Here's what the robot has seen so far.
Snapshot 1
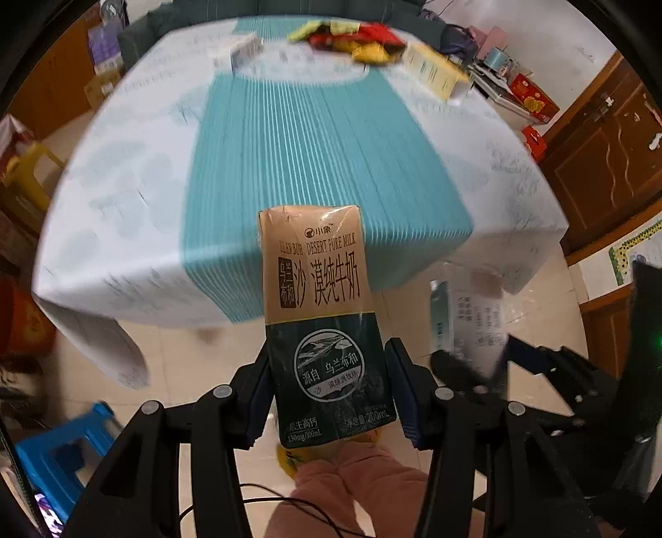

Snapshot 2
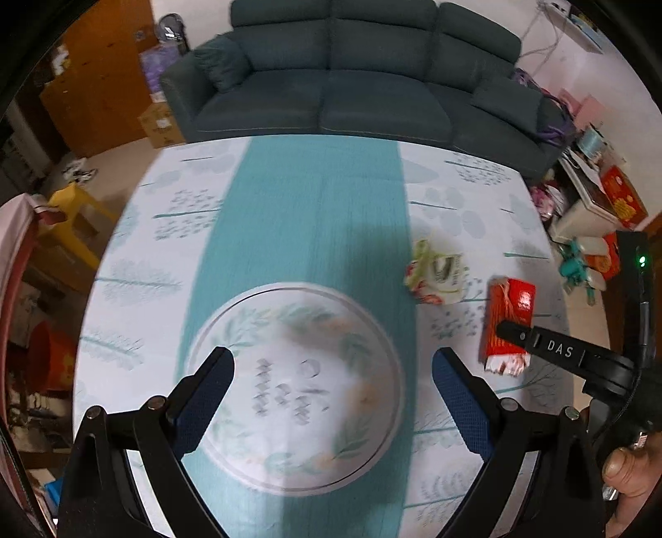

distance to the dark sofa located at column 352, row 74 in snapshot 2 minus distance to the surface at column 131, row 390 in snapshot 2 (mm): 846
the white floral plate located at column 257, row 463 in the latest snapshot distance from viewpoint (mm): 177
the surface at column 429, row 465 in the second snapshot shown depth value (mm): 176
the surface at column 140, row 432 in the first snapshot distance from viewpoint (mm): 49
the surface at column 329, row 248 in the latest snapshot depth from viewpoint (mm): 264
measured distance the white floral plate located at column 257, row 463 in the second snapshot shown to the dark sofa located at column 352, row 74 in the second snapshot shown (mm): 1543
